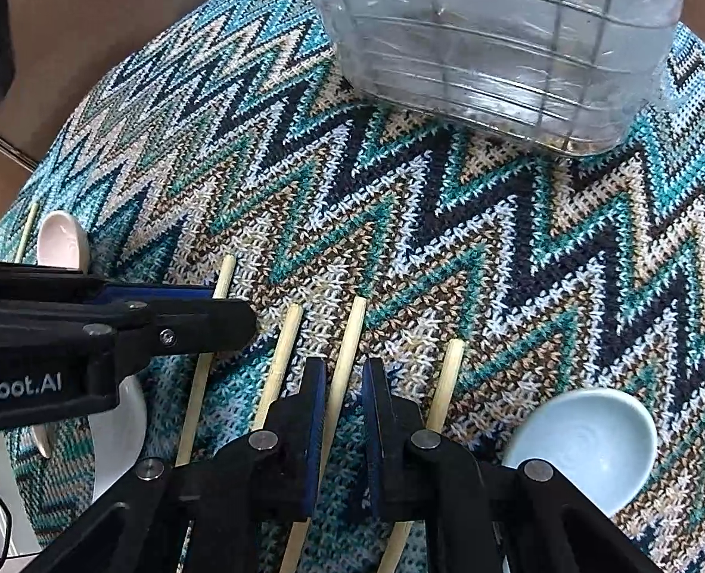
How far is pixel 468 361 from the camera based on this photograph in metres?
0.118

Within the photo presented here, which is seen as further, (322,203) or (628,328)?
(322,203)

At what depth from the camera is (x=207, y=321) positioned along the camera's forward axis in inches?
4.50

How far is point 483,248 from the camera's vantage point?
0.126 metres

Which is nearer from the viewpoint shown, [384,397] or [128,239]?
[384,397]

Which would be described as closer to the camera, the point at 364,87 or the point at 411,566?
the point at 411,566

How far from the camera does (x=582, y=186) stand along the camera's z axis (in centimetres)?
12.4

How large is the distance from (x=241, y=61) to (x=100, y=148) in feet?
0.396

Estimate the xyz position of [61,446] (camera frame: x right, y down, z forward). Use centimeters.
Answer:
(-16.5, 9.3, 14.6)

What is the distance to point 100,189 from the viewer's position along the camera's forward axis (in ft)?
0.619

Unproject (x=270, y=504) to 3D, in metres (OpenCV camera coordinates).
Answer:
(-0.017, 0.046, 0.066)

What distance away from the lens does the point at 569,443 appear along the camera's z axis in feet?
0.285

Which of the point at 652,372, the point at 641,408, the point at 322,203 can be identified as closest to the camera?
the point at 641,408

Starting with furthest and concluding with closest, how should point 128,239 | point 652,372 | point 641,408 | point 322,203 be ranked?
point 128,239
point 322,203
point 652,372
point 641,408

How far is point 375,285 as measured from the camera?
0.132 meters

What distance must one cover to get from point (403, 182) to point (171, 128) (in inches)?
5.81

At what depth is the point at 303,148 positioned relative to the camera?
15.8cm

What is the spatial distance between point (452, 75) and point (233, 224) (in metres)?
0.109

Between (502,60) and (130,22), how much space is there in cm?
33.9

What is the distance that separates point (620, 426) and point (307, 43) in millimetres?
236

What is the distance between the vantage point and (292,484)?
0.235ft

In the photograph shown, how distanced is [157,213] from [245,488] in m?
0.153

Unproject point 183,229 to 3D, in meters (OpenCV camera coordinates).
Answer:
(-0.080, -0.027, 0.160)
